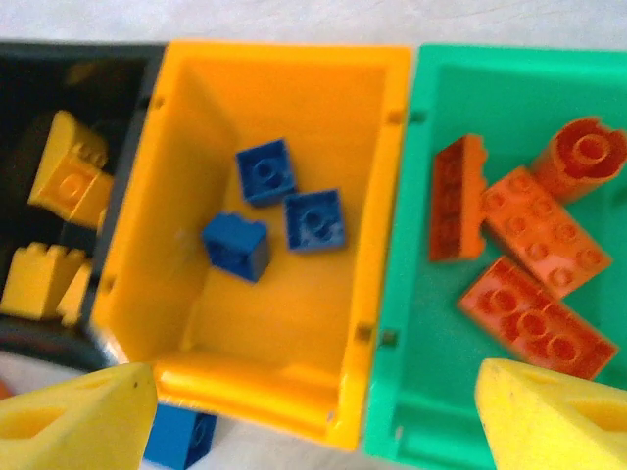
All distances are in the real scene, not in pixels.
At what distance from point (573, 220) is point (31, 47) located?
30.4 centimetres

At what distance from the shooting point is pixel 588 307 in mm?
195

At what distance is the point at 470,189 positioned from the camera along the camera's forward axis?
190 mm

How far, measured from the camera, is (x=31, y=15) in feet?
1.094

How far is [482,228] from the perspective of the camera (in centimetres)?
20.8

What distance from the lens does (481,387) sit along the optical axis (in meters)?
0.091

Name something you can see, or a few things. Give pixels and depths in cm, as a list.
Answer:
- black bin [59,54]: 21.1 cm
- green bin [509,88]: 16.3 cm
- yellow bin [285,79]: 19.0 cm

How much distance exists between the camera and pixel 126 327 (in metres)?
0.177

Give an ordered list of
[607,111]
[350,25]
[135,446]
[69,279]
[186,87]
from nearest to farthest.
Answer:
[135,446] < [607,111] < [186,87] < [69,279] < [350,25]

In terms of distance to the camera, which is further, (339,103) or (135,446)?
(339,103)

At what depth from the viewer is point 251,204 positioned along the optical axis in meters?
0.227

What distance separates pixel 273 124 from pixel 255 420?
16.8 centimetres

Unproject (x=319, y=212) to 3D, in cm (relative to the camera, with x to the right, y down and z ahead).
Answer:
(0.6, -1.3, 21.3)

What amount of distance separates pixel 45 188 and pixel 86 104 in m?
0.067

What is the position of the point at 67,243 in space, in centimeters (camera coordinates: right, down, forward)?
(-17.2, 0.5, 27.1)

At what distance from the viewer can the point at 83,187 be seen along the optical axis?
23.2 centimetres

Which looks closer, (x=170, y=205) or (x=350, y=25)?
(x=170, y=205)

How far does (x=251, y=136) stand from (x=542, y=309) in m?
0.193
